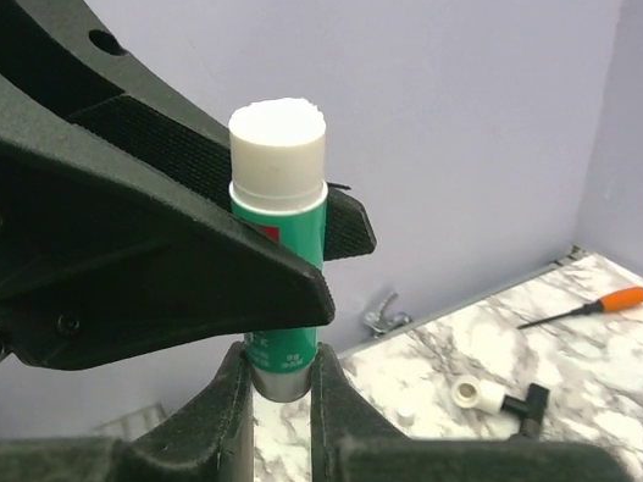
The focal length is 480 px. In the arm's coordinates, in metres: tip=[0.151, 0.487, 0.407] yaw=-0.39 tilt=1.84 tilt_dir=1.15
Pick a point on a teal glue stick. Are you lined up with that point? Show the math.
Teal glue stick: pixel (276, 137)
Going straight down, the gripper lands: below the image
Error right in the image ≈ 0.010 m
Error up in the image ≈ -0.030 m (measured parallel to the ground, though from here the point appears above the landing spot)
Image right, in the arm's axes = (cos(yaw), sin(yaw)) = (cos(-0.39), sin(-0.39)) = (0.925, -0.380)
Image up, in the arm's axes = (-sin(yaw), cos(yaw)) = (0.380, 0.925)
Move = error right × image right + error up × image up = 0.010 × (0.925, -0.380) + (-0.030) × (0.380, 0.925) = (-0.002, -0.032) m
New position = tip + move = (0.151, 0.487) + (-0.002, -0.032) = (0.149, 0.455) m
Length of the move = √((-0.002)² + (-0.032)²) = 0.032 m
Lined up (within 0.02 m)? 0.032 ≥ 0.02, so no
